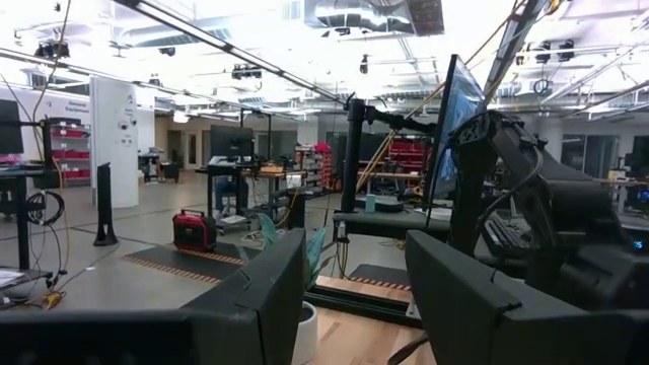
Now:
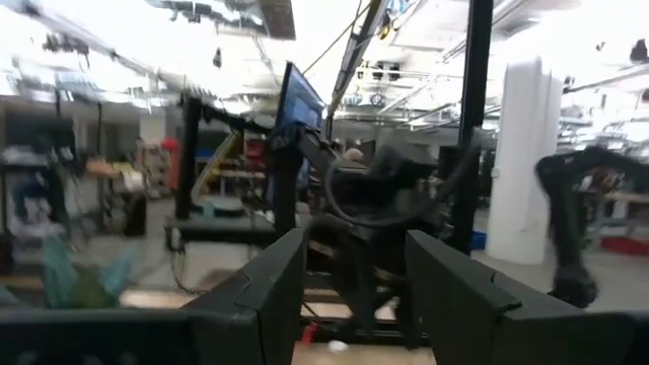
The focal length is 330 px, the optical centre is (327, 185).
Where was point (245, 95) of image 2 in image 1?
[390, 96]
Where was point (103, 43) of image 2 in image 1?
[272, 65]
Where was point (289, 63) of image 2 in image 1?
[454, 55]
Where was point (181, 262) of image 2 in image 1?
[345, 252]
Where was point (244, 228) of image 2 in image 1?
[408, 224]
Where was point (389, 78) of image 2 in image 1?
[559, 59]
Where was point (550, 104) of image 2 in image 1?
out of view
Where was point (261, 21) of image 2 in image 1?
[407, 21]
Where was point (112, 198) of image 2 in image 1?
[278, 196]
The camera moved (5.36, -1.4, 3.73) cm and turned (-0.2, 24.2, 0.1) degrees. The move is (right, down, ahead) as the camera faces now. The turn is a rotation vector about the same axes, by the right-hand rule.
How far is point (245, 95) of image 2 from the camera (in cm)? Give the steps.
Same point in image 1: (390, 96)
Lens distortion: small
Corrected for the turn = (390, 96) rotated by (0.2, -24.2, -0.1) degrees = (248, 94)
Shift in x = 248 − 245 = 3 px, too small to triangulate
Depth by eye ≈ 491.9 cm
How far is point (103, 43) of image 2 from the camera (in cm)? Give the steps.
Same point in image 1: (272, 65)
Lens distortion: small
Corrected for the turn = (272, 65) rotated by (0.2, -24.2, -0.1) degrees = (107, 42)
Shift in x = 107 − 103 = 4 px, too small to triangulate
Depth by eye ≈ 409.7 cm
